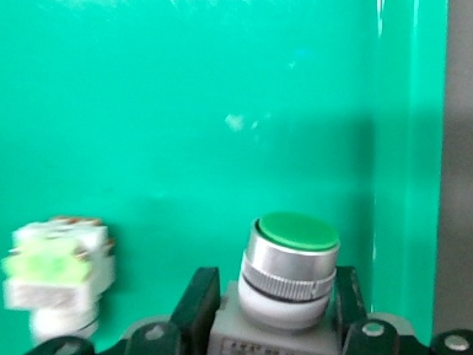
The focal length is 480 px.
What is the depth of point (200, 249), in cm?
24.2
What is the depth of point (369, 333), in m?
0.115
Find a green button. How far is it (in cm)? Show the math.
Position in the image: (291, 230)
Edges: (258, 221), (338, 241)
Size in the image = √((338 - 258)² + (241 - 221)²) = 82 px
Physical size ≈ 2.5 cm
Distance from the camera = focal length · physical size / size in the image = 480 · 2.5 / 82 = 14.6 cm
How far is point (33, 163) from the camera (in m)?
0.235
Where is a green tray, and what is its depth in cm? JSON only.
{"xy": [178, 36], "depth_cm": 22.2}
